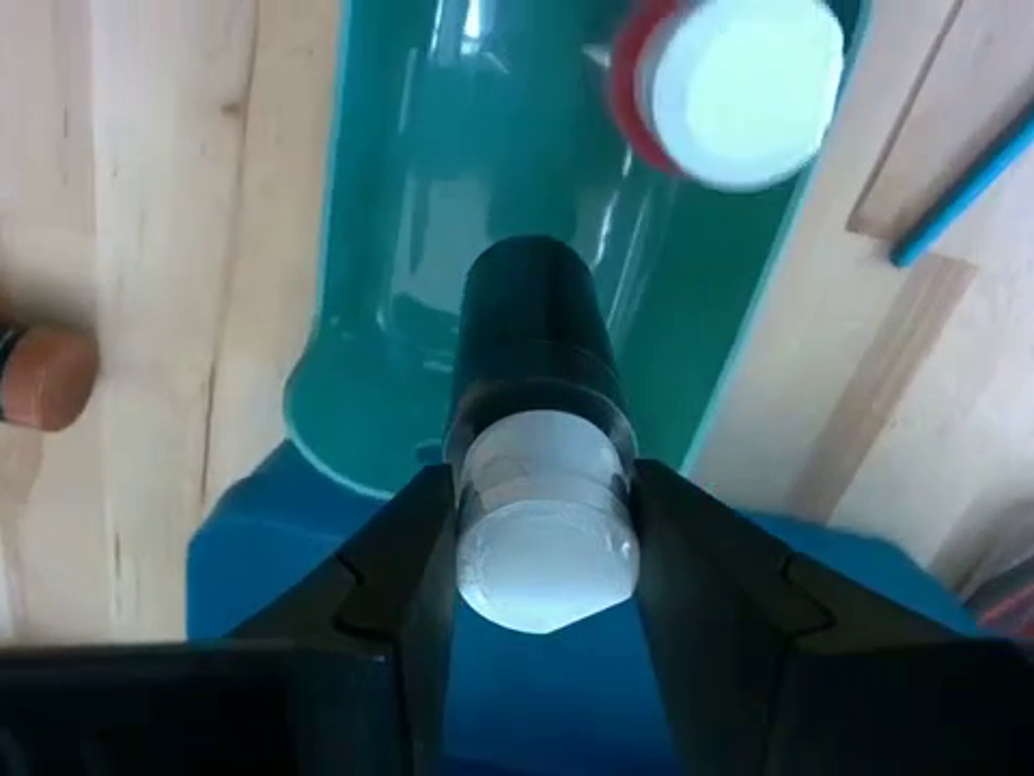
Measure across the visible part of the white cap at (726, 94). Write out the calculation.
Real span ≈ 2.7 cm
Endpoints: (636, 94), (834, 94)
Span in pixels = 834 - 636 = 198 px
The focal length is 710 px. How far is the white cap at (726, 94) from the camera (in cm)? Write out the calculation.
Depth = focal length · real span / span in pixels = 710 · 2.7 / 198 = 9.7 cm
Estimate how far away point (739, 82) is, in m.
0.096
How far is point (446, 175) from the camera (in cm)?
20.2
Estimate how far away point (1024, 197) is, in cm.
19.6
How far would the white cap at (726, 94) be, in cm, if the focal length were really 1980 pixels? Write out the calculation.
Depth = focal length · real span / span in pixels = 1980 · 2.7 / 198 = 27.0 cm
